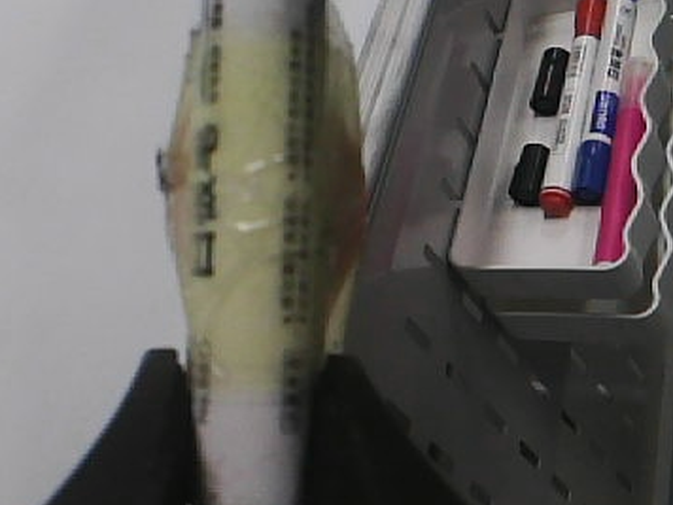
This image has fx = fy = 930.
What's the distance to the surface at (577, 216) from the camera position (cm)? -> I'd estimate 47.9 cm.
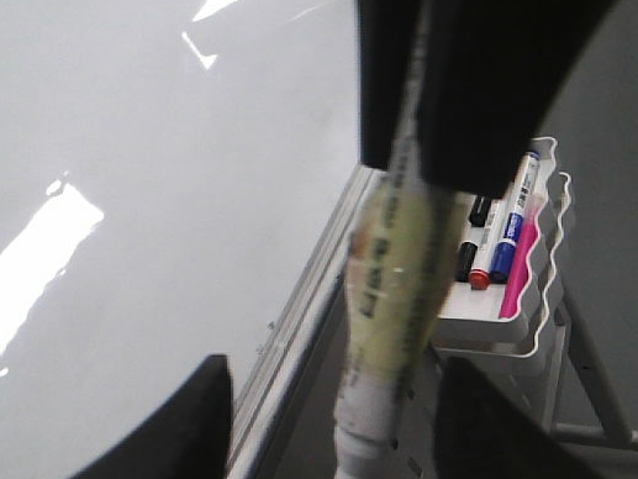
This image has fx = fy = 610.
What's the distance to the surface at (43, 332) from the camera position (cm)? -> I'd estimate 27.0 cm.
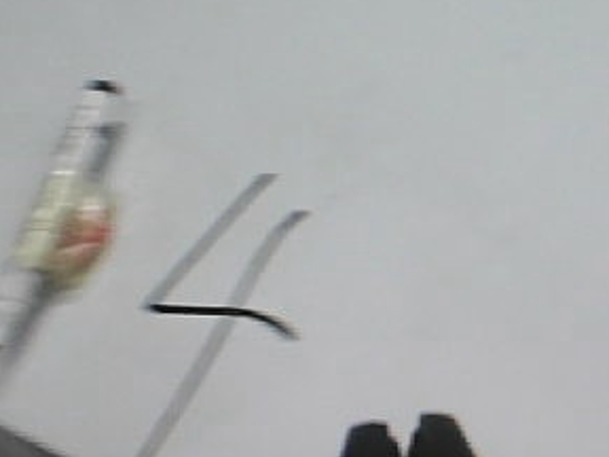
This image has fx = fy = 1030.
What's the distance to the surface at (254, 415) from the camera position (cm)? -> I'd estimate 37.5 cm.
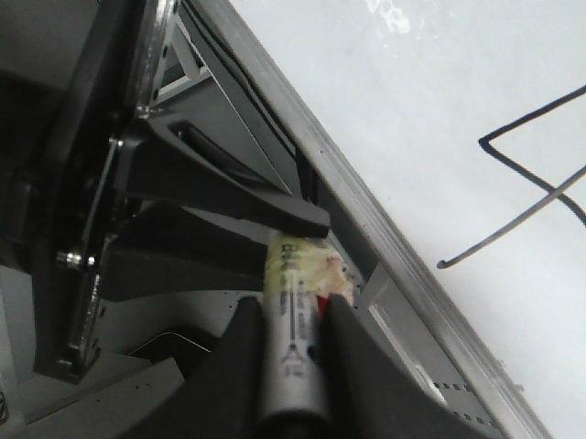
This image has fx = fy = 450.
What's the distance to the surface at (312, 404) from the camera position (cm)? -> I'd estimate 8.3 cm.
